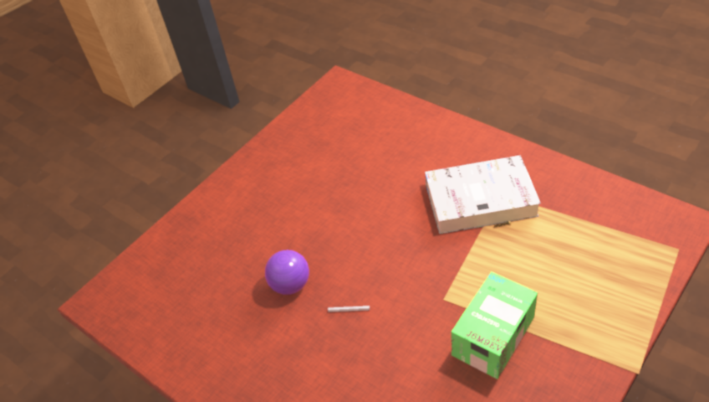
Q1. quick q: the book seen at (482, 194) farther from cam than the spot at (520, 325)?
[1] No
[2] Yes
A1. 2

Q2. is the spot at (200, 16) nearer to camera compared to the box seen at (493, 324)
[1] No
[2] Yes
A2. 1

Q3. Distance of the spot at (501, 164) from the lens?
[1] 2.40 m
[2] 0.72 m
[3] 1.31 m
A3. 3

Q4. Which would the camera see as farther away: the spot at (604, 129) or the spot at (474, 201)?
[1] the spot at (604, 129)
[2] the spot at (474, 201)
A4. 1

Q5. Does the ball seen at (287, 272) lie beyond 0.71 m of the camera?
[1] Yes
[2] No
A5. 1

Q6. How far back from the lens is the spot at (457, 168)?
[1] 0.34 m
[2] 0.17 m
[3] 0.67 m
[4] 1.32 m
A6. 4

